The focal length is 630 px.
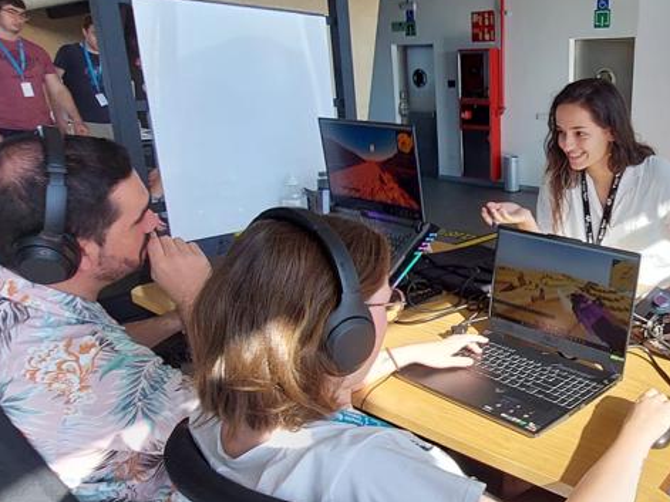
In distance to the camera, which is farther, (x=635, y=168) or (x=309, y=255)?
(x=635, y=168)

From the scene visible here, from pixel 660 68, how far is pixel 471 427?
2.92 meters

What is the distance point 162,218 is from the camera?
2.39 metres

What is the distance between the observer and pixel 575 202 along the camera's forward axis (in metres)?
2.29

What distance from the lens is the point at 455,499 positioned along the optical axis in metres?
0.74

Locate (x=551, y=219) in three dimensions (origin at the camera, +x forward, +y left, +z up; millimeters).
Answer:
(2352, -797, 115)

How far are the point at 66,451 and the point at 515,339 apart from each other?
102 cm

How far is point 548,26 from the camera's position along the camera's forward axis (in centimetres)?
734

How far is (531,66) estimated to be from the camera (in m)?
7.61

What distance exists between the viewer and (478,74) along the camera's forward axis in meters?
8.01

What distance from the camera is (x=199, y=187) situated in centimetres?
249

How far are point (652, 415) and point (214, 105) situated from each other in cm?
196

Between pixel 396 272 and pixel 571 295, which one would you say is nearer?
pixel 571 295

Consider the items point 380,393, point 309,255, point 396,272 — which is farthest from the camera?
point 396,272

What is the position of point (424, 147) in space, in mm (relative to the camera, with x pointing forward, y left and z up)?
(9269, -1305, 1516)

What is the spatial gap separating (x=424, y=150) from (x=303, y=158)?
6.67 meters

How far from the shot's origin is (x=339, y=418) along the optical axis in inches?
40.4

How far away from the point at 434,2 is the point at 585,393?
7.90 meters

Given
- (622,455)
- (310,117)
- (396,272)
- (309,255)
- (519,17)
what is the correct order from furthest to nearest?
(519,17)
(310,117)
(396,272)
(622,455)
(309,255)

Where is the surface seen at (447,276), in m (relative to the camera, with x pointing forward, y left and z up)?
(1.98, -0.35, -0.08)

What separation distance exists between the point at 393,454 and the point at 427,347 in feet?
2.25

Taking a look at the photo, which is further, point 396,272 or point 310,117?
point 310,117

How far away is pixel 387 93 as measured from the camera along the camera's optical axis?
369 inches
